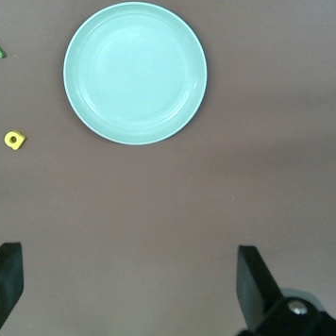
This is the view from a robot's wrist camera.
### Determine the physical width of the green plate at column 135, row 73.
Something like 199 mm.

